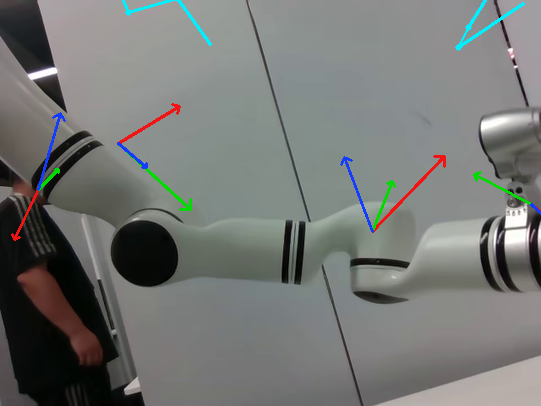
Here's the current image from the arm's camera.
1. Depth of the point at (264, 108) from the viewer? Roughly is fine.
~0.91 m
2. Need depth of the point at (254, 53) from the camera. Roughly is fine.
~0.91 m
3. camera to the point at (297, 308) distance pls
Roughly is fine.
~0.88 m
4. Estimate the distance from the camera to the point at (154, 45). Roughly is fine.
~0.93 m
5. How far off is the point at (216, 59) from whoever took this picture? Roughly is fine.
~0.92 m
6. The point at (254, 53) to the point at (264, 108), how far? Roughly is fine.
~0.10 m
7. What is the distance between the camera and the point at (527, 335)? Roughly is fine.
~0.83 m
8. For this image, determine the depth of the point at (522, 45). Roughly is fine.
~0.84 m
